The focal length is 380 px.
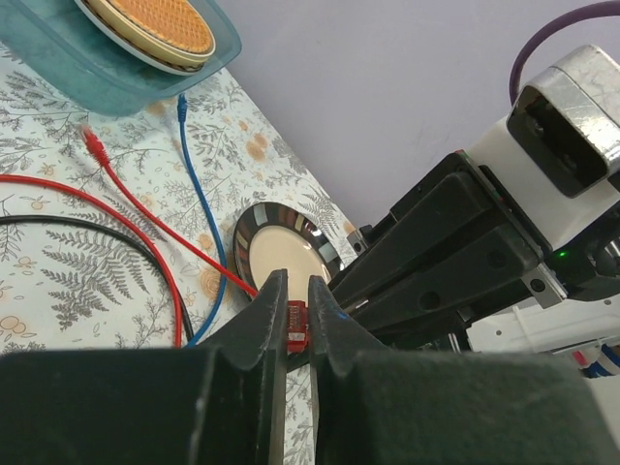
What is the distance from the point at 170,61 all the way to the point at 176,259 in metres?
0.28

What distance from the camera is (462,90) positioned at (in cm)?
62.8

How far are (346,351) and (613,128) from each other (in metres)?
0.12

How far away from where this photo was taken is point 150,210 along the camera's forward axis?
419 millimetres

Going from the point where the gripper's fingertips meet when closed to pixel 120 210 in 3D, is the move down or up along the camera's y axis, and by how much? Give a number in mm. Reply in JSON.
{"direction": "up", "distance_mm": 44}

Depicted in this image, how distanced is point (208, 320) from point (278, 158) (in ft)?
1.21

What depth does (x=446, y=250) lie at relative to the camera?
170 mm

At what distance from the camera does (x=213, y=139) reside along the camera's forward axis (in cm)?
56.8

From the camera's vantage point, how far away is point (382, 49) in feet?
2.11

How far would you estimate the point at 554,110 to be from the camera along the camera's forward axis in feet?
0.44

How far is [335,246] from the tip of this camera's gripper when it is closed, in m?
0.52

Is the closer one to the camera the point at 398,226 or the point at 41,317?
the point at 398,226

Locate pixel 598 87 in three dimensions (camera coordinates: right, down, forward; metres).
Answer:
(0.098, -0.049, 0.125)

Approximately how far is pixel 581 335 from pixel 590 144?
1.300 ft

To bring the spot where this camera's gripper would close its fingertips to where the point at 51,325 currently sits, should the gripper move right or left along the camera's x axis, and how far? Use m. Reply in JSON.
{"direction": "left", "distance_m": 0.195}

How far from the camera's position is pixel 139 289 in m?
0.36

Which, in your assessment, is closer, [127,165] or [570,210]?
[570,210]

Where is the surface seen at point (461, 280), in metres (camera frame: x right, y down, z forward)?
(0.068, 0.019, 0.162)

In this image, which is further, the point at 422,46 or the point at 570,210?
the point at 422,46

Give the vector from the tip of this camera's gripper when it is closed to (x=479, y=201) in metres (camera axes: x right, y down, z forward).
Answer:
(0.075, -0.032, 0.007)

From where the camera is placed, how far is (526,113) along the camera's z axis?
0.506 feet

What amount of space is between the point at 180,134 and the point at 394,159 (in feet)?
1.32

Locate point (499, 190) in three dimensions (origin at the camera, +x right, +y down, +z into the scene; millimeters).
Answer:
(86, -20, 165)

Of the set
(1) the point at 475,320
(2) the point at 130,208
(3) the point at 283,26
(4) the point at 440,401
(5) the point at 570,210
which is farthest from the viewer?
(3) the point at 283,26

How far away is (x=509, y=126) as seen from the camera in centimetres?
16.0

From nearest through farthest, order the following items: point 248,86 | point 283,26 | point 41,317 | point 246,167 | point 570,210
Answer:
point 570,210, point 41,317, point 246,167, point 283,26, point 248,86

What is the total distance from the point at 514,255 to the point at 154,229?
0.36 m
